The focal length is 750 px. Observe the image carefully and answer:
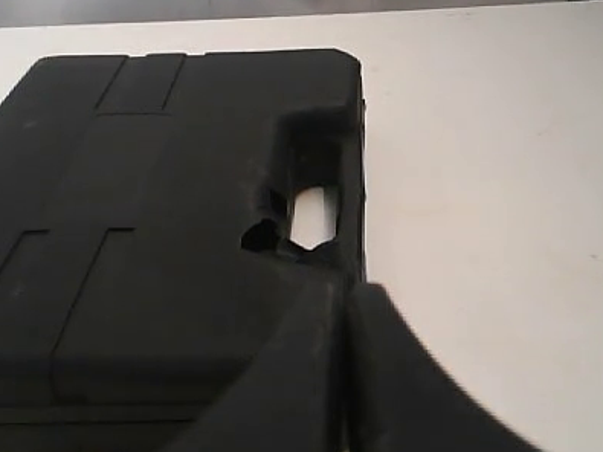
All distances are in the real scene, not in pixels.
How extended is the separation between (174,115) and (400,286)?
15.8cm

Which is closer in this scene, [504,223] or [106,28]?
[504,223]

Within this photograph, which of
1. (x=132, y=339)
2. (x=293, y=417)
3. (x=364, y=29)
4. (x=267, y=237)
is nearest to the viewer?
(x=293, y=417)

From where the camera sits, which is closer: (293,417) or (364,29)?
(293,417)

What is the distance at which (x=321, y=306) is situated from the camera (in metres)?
0.107

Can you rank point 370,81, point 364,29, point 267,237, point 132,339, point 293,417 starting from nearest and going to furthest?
point 293,417 → point 132,339 → point 267,237 → point 370,81 → point 364,29

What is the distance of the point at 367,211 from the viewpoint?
43.9 centimetres

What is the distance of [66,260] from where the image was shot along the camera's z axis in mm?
329

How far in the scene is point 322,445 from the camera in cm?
7.3

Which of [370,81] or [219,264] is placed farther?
[370,81]

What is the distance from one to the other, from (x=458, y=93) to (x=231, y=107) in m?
0.196

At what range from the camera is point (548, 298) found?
1.226 ft

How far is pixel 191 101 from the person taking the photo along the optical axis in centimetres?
43.5

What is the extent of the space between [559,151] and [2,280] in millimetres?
333

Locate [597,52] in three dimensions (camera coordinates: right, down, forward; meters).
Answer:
(0.233, -0.136, 0.578)

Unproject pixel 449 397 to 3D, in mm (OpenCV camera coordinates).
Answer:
(16, 19, 83)

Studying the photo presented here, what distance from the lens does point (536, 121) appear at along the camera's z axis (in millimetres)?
505

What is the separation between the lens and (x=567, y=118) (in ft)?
1.654

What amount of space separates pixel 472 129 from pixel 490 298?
163 mm

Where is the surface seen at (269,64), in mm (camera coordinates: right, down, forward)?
(-20, -101, 467)

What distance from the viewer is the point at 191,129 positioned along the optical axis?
0.409m

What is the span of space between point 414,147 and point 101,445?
273 mm

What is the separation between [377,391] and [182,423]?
0.227 meters
